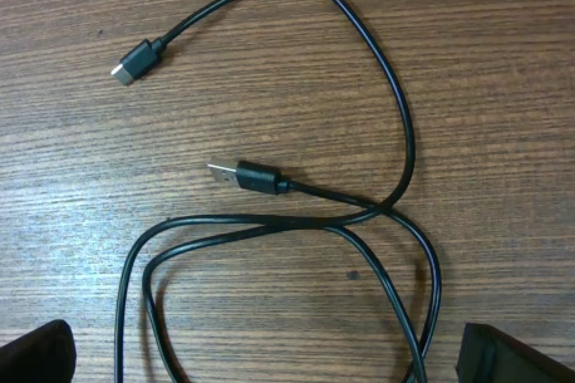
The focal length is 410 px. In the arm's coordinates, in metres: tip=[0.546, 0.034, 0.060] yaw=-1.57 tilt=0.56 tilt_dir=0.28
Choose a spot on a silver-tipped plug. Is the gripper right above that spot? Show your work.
Silver-tipped plug: pixel (250, 175)
Spot straight below the gripper: (302, 299)
Gap right in the picture ≈ -0.020 m
Gap up in the picture ≈ 0.049 m
Picture right, in the arm's axes = (cos(yaw), sin(yaw)) = (cos(-1.57), sin(-1.57)) = (0.001, -1.000)
Picture up, in the arm's axes = (-sin(yaw), cos(yaw)) = (1.000, 0.001)
Move = gap right * picture right + gap up * picture up = -0.020 * (0.001, -1.000) + 0.049 * (1.000, 0.001) = (0.049, 0.020) m
Target = tip + move = (0.546, 0.034) + (0.049, 0.020) = (0.595, 0.054) m
Length of the move = sqrt(0.049^2 + 0.020^2) = 0.053 m
Lined up (within 0.02 m)? 0.053 >= 0.02, so no
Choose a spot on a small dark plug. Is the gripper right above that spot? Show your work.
Small dark plug: pixel (137, 62)
Spot straight below the gripper: (302, 299)
Gap right in the picture ≈ -0.073 m
Gap up in the picture ≈ 0.101 m
Picture right, in the arm's axes = (cos(yaw), sin(yaw)) = (cos(-1.57), sin(-1.57)) = (0.001, -1.000)
Picture up, in the arm's axes = (-sin(yaw), cos(yaw)) = (1.000, 0.001)
Move = gap right * picture right + gap up * picture up = -0.073 * (0.001, -1.000) + 0.101 * (1.000, 0.001) = (0.101, 0.073) m
Target = tip + move = (0.546, 0.034) + (0.101, 0.073) = (0.647, 0.107) m
Length of the move = sqrt(0.101^2 + 0.073^2) = 0.125 m
Lined up (within 0.02 m)? 0.125 >= 0.02, so no
